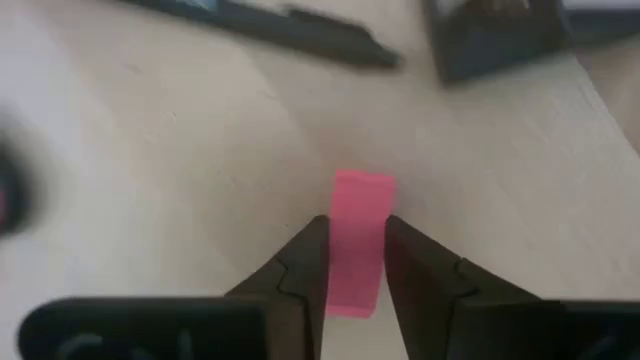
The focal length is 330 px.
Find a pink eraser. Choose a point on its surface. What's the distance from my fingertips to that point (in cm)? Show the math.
Where the fingertips would meet: pixel (350, 235), depth ≈ 10.9 cm
Pink eraser: pixel (357, 240), depth ≈ 10.7 cm
Ahead = object depth − fingertip depth = 10.7 − 10.9 = -0.2 cm
Right of the fingertips ≈ 0.2 cm
Down from the fingertips ≈ 0.1 cm
Distance = √(ahead² + right² + down²) = √((-0.2)² + 0.2² + 0.1²) = 0.3 cm
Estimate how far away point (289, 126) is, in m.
0.112
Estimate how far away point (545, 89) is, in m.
0.113
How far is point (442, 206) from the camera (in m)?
0.115
